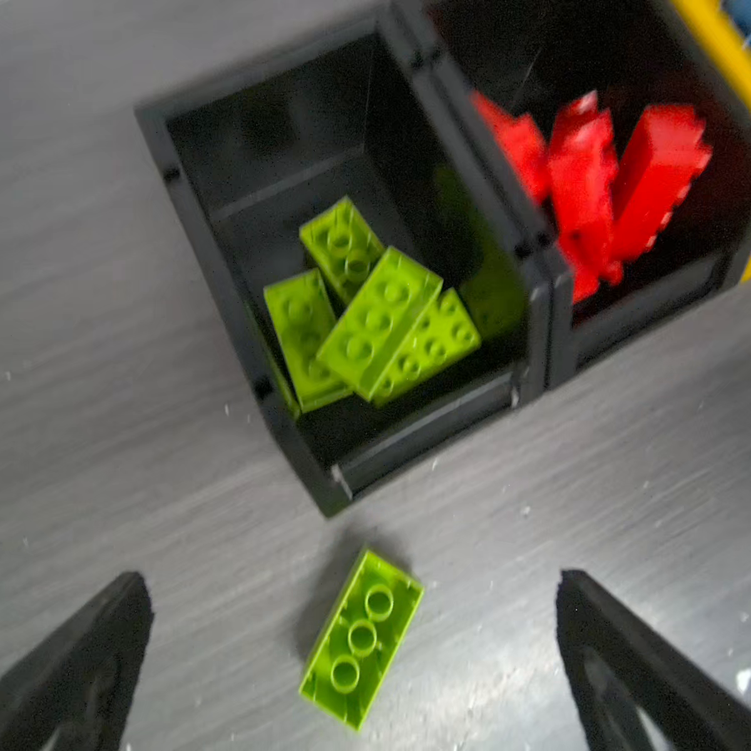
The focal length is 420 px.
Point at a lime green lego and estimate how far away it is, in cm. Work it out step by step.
Pixel: (363, 632)
Endpoints: (327, 623), (393, 655)
Size in pixels = sqrt((393 - 327)^2 + (655 - 623)^2) = 73 px
Real size: about 3.2 cm
Distance from the camera = focal length * real size / size in pixels = 420 * 3.2 / 73 = 18.4 cm
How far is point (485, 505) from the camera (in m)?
0.22
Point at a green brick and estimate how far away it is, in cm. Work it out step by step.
Pixel: (372, 332)
Endpoints: (341, 379), (416, 263)
Size in pixels = sqrt((416 - 341)^2 + (379 - 263)^2) = 138 px
Real size: about 6.3 cm
Distance from the camera = focal length * real size / size in pixels = 420 * 6.3 / 138 = 19.2 cm
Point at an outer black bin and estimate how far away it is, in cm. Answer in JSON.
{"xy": [330, 121], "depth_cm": 22.2}
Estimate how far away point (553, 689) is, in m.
0.21
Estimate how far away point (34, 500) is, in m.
0.22
